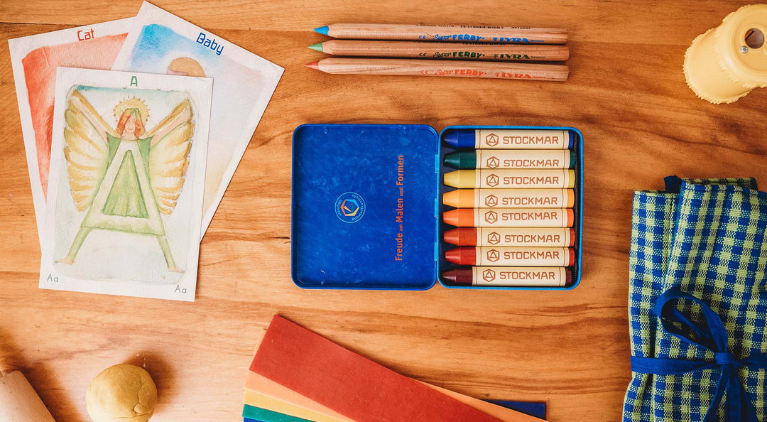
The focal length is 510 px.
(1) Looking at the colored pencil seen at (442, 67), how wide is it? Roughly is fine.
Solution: 1 cm
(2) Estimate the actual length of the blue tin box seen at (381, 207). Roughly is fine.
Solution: 20 cm
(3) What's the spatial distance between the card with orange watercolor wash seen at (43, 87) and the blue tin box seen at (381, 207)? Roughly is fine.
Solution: 24 cm
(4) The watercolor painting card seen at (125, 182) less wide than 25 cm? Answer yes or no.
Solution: yes
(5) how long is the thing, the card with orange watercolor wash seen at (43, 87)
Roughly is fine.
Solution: 15 cm
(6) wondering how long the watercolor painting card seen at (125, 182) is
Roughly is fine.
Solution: 15 cm
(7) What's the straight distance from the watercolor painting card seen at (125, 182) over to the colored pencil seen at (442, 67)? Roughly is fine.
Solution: 23 cm
